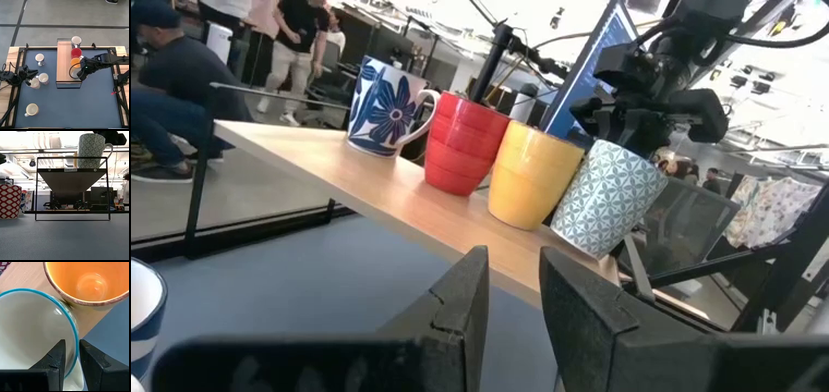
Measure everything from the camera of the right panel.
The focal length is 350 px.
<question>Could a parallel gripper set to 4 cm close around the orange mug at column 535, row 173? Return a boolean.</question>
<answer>false</answer>
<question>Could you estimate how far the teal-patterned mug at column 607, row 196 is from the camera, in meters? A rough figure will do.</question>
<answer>Roughly 0.33 m.</answer>
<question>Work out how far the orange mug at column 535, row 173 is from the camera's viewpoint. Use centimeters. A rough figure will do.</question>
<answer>35 cm, roughly.</answer>
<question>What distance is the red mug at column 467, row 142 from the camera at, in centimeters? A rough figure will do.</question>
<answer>I'd say 38 cm.</answer>
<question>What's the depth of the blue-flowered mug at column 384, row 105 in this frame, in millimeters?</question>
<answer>418 mm or so.</answer>
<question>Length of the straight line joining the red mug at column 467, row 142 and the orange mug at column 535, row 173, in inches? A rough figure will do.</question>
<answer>The distance is about 3 in.</answer>
